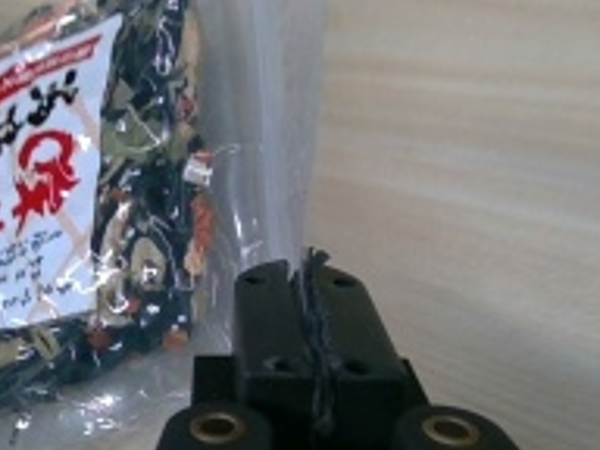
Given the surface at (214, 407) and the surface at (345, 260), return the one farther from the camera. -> The more distant is the surface at (345, 260).
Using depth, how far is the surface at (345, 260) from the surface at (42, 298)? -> My estimate is 77 mm.
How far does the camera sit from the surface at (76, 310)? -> It's about 163 mm away.
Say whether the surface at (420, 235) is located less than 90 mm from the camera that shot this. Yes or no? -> No
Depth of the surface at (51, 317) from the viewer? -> Looks like 165 mm.
